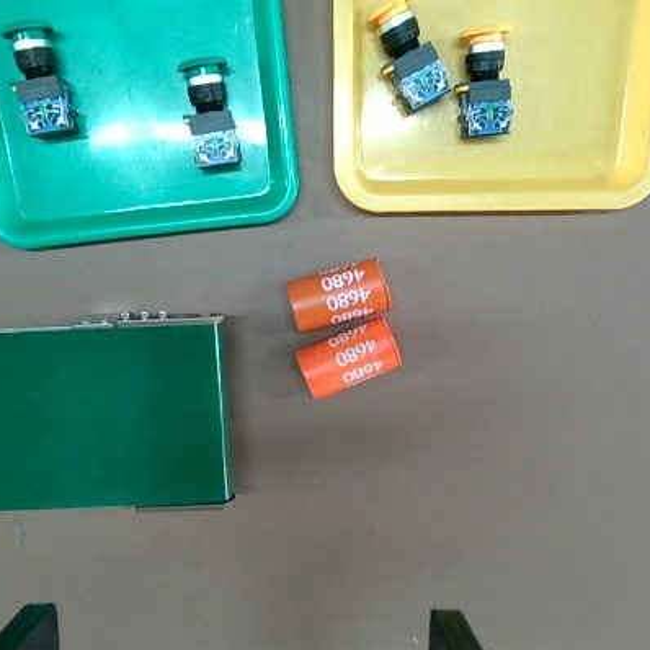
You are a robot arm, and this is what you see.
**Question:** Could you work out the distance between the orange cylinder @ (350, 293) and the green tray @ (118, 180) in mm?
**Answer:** 214mm.

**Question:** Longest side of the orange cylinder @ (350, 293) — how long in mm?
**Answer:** 79mm.

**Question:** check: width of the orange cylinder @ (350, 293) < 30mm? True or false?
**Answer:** False.

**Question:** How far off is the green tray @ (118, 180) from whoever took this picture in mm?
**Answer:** 522mm.

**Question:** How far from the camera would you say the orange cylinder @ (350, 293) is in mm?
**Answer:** 515mm.

